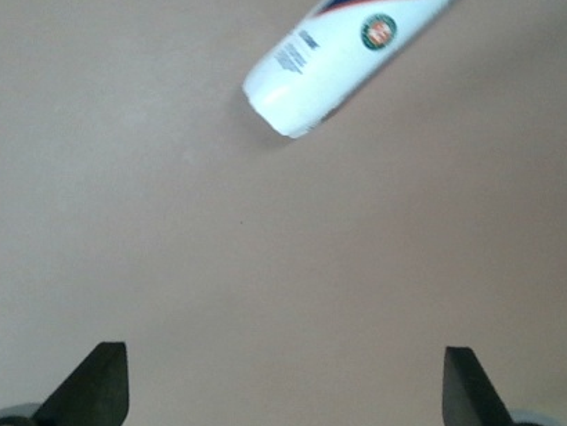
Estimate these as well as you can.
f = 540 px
[request] how much the gripper must go left-right, up-down and front-back for touching the can in millimetres? Roughly is fine. Tell me briefly.
[reply] 41mm right, 158mm up and 273mm forward in the gripper frame.
